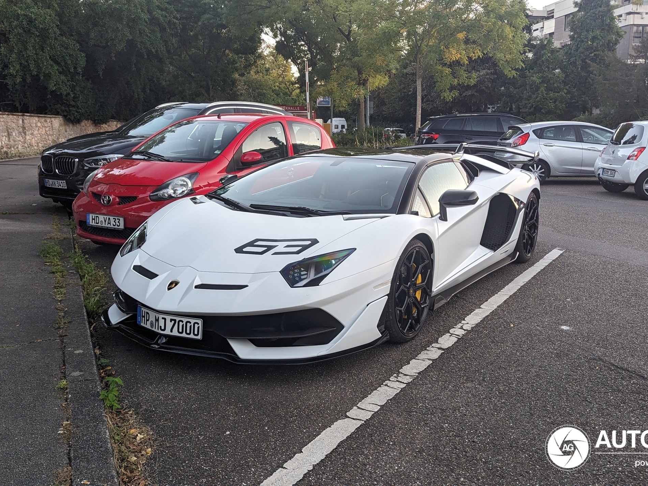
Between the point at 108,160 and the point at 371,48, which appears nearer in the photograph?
the point at 108,160

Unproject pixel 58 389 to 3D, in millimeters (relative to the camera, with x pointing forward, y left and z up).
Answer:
(3477, 1442, -795)

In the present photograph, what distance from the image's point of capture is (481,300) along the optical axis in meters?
5.48

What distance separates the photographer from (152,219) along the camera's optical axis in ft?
16.0

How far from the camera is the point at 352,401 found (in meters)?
3.52

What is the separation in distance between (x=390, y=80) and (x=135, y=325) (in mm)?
43571

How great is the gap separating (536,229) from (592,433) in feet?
13.4

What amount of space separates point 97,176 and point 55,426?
455 cm

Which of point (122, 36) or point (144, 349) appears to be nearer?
point (144, 349)

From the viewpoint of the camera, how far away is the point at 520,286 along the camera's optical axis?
589 centimetres

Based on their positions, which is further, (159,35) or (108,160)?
(159,35)

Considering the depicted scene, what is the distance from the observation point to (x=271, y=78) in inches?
2668

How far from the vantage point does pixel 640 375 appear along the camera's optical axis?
385 centimetres

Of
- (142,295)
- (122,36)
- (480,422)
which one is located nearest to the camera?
(480,422)

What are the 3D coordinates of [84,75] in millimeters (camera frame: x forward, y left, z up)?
(30954, 11569, 8117)

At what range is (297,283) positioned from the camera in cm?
365

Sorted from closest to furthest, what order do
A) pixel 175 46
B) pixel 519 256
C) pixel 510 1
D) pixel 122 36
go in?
pixel 519 256, pixel 510 1, pixel 122 36, pixel 175 46

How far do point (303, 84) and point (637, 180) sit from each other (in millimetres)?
28226

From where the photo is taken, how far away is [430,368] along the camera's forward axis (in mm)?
3984

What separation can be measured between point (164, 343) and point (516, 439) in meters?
2.04

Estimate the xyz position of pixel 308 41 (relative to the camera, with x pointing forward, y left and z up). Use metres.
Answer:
(35.85, 0.87, 11.30)

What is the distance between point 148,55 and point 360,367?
3135 cm

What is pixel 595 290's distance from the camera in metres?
5.74
